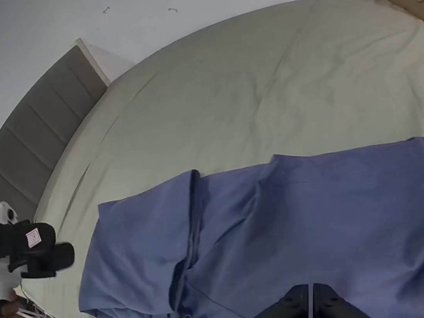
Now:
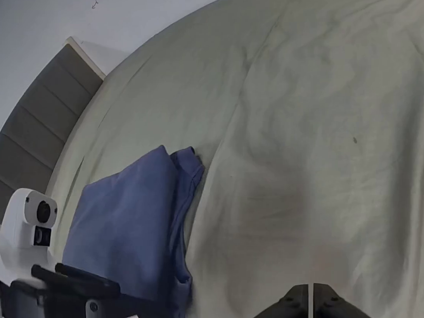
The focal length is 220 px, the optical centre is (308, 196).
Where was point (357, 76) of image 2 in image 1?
[358, 118]
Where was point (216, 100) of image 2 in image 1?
[228, 129]
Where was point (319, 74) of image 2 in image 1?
[324, 114]
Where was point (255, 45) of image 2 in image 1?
[264, 77]
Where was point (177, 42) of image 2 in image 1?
[186, 62]
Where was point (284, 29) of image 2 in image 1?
[292, 63]
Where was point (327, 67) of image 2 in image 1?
[332, 107]
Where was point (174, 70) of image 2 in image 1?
[184, 91]
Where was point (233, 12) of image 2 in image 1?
[242, 38]
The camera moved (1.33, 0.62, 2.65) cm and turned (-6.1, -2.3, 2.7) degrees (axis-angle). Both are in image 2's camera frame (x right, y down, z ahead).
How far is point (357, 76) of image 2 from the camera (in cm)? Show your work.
Match in image 1: (358, 118)
Lens distortion: too large to triangulate
Depth by eye ~ 21.5 cm
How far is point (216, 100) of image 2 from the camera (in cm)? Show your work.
Match in image 1: (228, 129)
Lens distortion: too large to triangulate
Depth by eye ~ 25.2 cm
